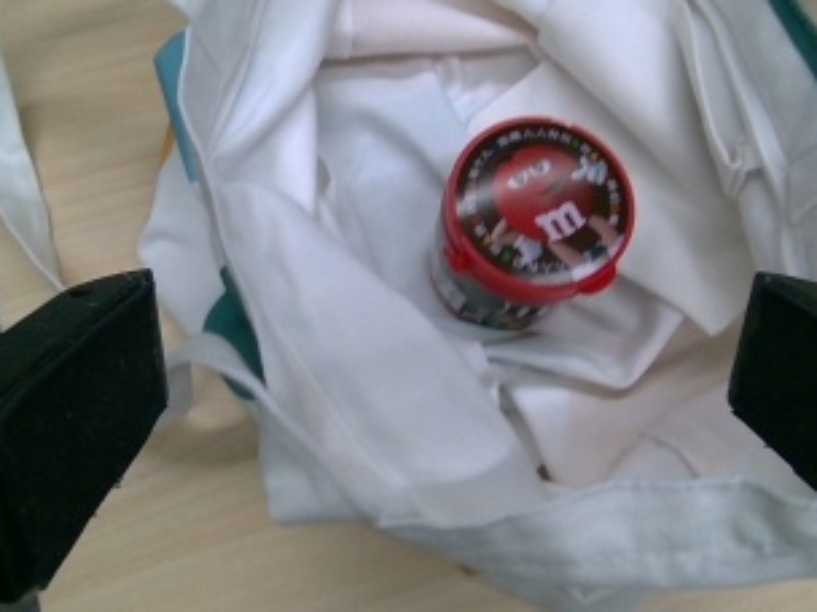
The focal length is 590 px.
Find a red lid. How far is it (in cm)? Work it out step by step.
Location: (538, 210)
Opposite edges: (444, 210), (632, 210)
Apparent size = 632 - 444 = 188 px
Real size ≈ 6.4 cm
Distance from the camera = focal length × real size / apparent size = 590 × 6.4 / 188 = 20.1 cm
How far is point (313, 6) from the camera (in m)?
0.249
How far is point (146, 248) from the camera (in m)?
0.251
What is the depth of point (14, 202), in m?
0.267
